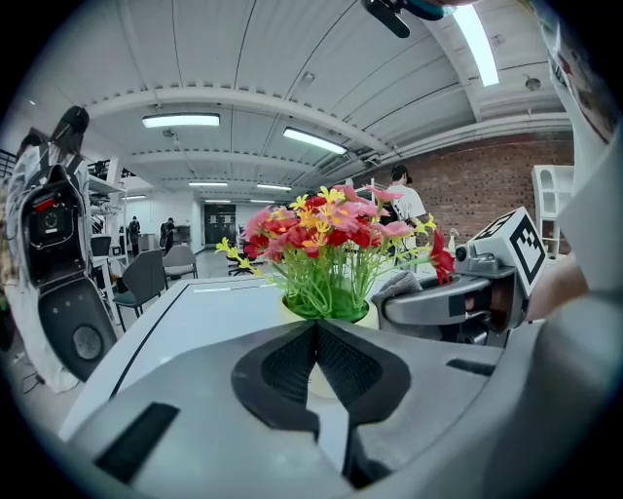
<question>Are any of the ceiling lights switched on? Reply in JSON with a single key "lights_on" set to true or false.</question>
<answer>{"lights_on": true}</answer>
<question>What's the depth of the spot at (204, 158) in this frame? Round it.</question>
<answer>Roughly 2.9 metres.</answer>
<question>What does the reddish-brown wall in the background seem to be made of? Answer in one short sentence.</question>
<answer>The wall seems to be made of bricks.</answer>
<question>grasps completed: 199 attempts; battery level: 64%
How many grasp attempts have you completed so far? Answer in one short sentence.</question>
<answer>I have completed 199 grasp attempts.</answer>
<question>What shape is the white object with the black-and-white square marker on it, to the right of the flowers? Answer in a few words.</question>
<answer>Roughly a cube.</answer>
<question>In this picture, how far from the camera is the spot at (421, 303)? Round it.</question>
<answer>Roughly 0.1 metres.</answer>
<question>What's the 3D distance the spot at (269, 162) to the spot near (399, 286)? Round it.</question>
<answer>Roughly 4.4 metres.</answer>
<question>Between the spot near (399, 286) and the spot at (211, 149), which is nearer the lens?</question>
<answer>The spot near (399, 286).</answer>
